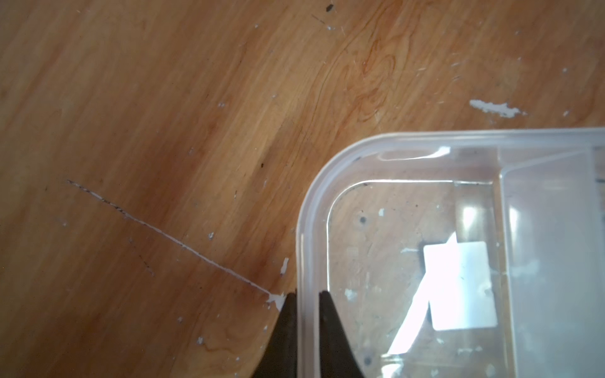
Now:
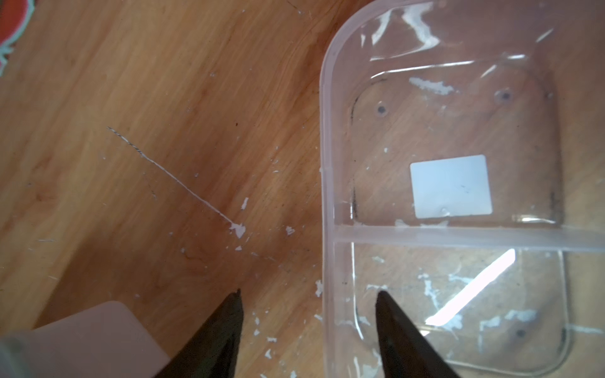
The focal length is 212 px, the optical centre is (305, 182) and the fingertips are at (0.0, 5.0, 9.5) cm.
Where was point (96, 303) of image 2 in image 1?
out of view
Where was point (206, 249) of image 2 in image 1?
[236, 335]
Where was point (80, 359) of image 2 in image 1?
out of view
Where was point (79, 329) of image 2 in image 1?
out of view
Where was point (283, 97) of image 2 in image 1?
[321, 128]
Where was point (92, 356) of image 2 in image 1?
out of view
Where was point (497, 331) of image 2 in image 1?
out of view
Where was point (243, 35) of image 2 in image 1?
[259, 55]
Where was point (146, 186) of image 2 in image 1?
[136, 258]
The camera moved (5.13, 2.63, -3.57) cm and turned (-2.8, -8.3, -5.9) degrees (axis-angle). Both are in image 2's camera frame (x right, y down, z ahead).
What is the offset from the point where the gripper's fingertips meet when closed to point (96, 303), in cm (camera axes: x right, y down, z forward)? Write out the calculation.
Same point in image 1: out of view, so can't triangulate
Depth by eye ≈ 20.4 cm
Right of the camera ≈ -20.2 cm
Down from the camera ≈ 10.9 cm
Offset = (right, down, depth) − fingertips = (-20.2, 10.9, 20.4) − (0.0, 5.0, 9.5) = (-20.2, 5.9, 10.9) cm
Between the fingers? no
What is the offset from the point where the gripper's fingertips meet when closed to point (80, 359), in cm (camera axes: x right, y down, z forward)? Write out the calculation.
Same point in image 1: out of view, so can't triangulate
Depth by eye ≈ 14.1 cm
Right of the camera ≈ -15.0 cm
Down from the camera ≈ 11.0 cm
Offset = (right, down, depth) − fingertips = (-15.0, 11.0, 14.1) − (0.0, 5.0, 9.5) = (-15.0, 6.0, 4.6) cm
Between the fingers? no
